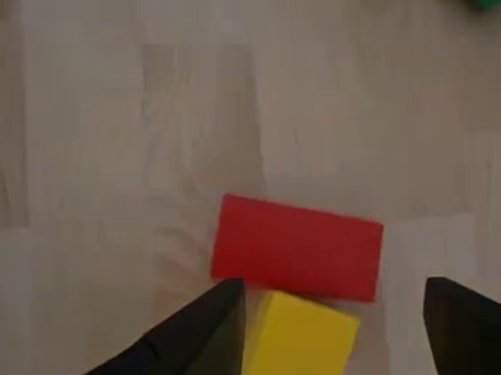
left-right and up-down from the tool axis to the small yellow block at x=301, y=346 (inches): left 0.3 / down 1.4
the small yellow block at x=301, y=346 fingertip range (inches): 1.9
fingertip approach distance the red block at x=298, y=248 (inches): 2.4
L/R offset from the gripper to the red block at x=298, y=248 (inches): left 0.3
